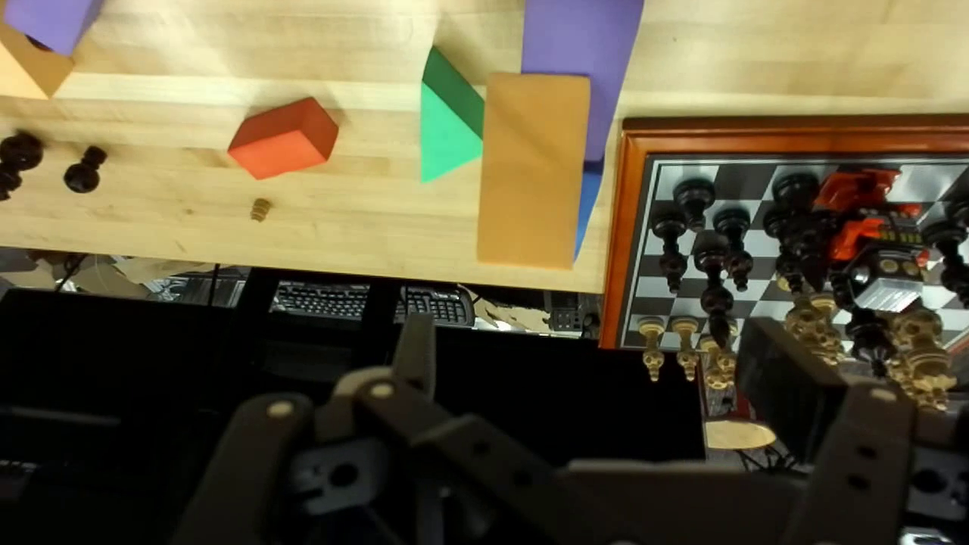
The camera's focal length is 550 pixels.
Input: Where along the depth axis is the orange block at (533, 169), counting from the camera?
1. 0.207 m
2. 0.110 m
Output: 1. 0.207 m
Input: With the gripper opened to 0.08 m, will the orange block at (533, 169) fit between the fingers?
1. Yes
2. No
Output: 1. Yes
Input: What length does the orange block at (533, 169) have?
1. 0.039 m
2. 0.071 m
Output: 2. 0.071 m
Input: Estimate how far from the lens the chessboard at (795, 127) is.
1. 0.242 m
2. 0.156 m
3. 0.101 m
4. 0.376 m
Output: 4. 0.376 m
